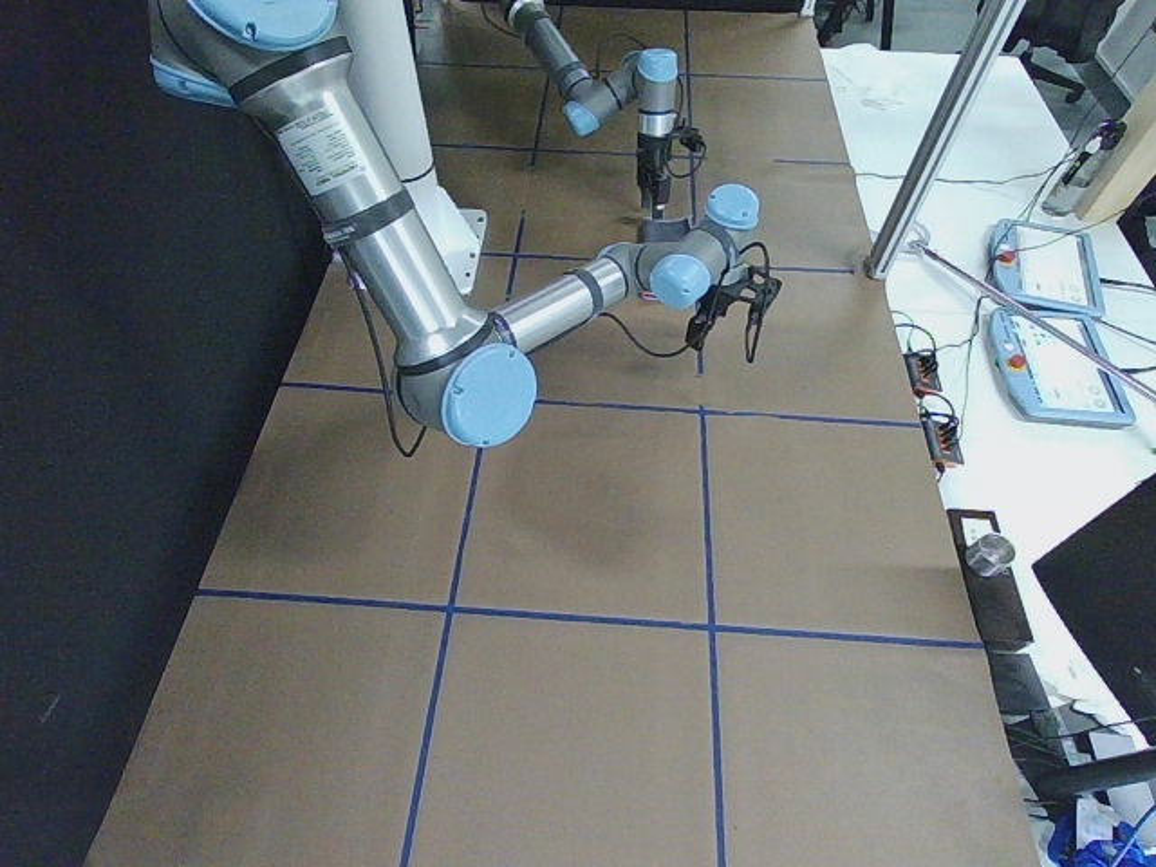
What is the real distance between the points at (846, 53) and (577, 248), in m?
1.395
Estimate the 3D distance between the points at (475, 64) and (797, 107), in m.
0.930
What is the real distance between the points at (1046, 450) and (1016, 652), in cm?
46.1
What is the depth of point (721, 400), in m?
1.254
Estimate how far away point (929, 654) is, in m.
0.982
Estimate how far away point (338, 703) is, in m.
0.944
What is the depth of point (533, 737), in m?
0.918
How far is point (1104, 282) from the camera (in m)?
1.569
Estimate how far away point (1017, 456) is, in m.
1.305
